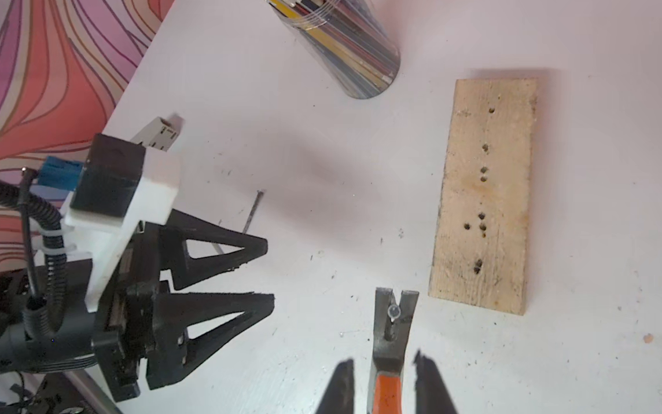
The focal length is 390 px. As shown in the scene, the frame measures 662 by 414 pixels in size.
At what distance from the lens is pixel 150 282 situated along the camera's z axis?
0.907ft

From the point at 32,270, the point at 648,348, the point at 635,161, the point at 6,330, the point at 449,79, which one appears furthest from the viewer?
the point at 449,79

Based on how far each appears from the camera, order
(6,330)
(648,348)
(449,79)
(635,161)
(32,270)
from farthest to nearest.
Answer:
(449,79) → (635,161) → (648,348) → (6,330) → (32,270)

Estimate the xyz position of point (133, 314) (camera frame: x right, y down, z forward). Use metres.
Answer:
(-0.118, 0.059, 0.270)

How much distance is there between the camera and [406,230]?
40.8cm

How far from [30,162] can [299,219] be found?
1.569 ft

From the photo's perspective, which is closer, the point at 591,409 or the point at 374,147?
the point at 591,409

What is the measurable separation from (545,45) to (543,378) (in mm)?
304

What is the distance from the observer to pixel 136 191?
0.232 metres

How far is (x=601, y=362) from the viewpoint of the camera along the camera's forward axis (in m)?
0.301

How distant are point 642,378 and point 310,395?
29.8 centimetres

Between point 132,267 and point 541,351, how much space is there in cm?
32.0

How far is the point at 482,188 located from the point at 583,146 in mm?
109

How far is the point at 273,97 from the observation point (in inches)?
21.46

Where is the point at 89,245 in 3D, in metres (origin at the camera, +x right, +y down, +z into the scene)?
(-0.134, 0.018, 0.249)

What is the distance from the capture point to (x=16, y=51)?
617 mm

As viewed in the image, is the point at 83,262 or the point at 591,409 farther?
the point at 591,409

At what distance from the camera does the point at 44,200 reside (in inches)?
8.94

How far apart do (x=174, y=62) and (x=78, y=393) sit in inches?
17.88

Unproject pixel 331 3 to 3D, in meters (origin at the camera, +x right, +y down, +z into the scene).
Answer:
(0.001, -0.170, 0.335)

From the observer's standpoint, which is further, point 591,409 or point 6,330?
point 591,409

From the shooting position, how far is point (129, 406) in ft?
1.764

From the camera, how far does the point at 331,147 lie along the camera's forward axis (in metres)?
0.478
